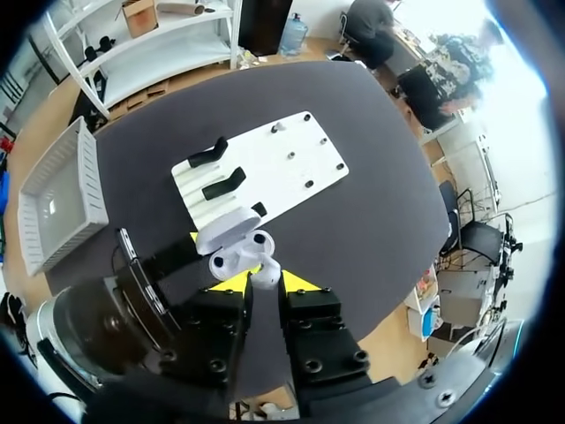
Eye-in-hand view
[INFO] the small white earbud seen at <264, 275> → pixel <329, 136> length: 0.343m.
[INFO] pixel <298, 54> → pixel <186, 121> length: 1.776m.
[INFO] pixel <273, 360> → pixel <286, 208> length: 0.287m.
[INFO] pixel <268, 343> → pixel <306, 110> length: 0.467m.
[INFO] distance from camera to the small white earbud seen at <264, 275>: 0.106m.
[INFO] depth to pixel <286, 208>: 0.308m.
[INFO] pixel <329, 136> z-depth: 0.362m.
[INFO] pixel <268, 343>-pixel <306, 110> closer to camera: Pixel <268, 343>.
